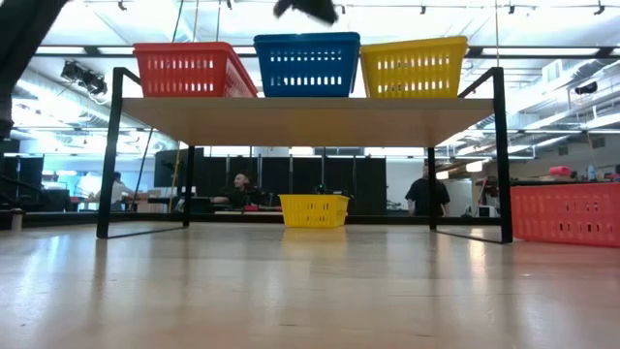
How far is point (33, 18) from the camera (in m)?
0.401
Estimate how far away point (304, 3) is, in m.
0.557
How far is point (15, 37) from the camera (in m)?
0.390
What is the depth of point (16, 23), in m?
0.391
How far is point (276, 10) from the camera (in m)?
0.598
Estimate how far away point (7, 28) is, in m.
0.388
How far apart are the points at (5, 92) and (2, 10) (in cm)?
9.9
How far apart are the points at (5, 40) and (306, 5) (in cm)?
42.6
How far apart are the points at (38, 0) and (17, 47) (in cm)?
6.4
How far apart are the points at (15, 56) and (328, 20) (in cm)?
46.1
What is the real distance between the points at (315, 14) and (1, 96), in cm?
47.4
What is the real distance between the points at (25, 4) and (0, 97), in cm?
12.1
